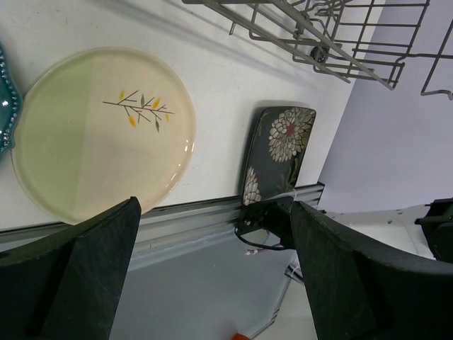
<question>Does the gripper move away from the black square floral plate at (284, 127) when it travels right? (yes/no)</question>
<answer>No</answer>
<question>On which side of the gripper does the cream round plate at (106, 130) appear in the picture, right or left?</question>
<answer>Left</answer>
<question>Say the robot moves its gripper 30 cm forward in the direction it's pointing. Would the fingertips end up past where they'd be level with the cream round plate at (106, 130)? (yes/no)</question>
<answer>Yes</answer>
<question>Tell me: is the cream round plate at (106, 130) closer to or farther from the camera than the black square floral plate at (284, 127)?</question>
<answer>Closer</answer>
